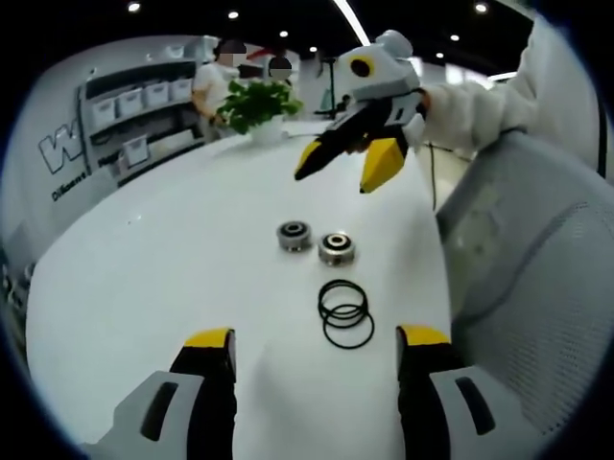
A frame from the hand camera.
point (231, 138) camera range (cm) = 113.7
real distance point (231, 138) to point (155, 201) (cm) = 91.4
point (391, 274) to point (369, 389) depth separation (cm) = 9.2
Euclidean point (391, 274)–point (190, 274) (cm) = 23.4
